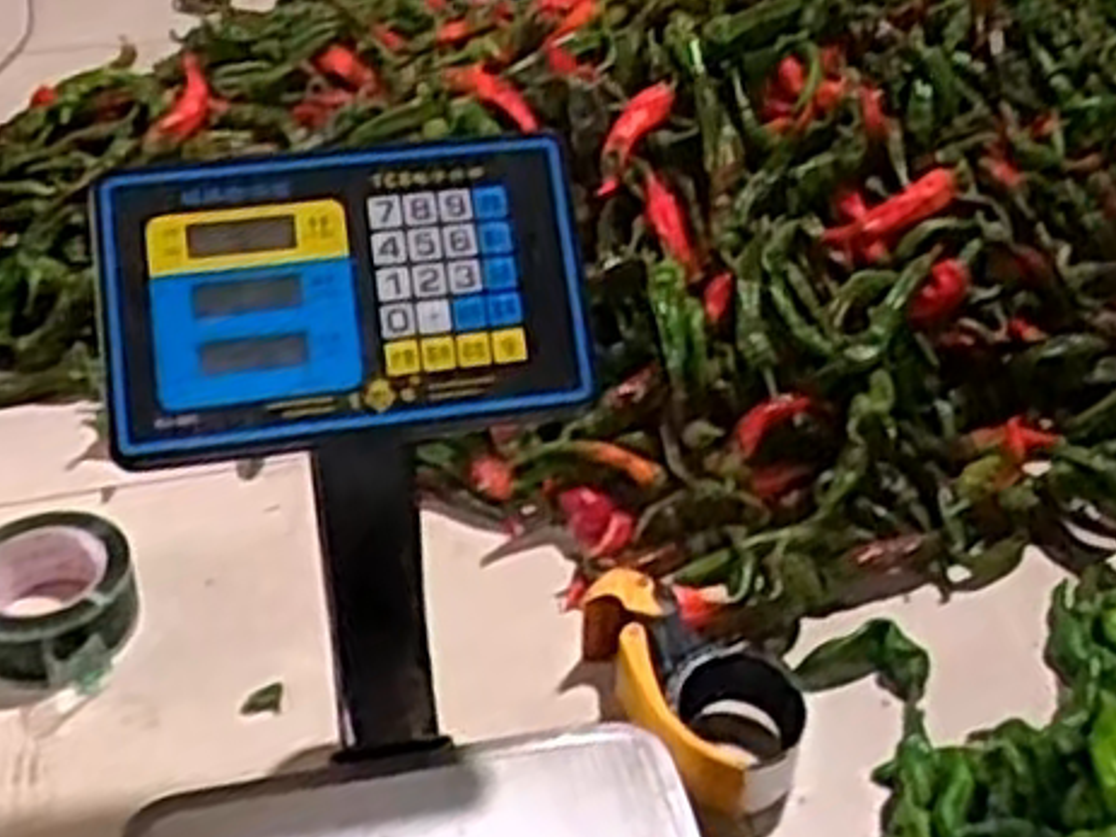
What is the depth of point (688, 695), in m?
0.908
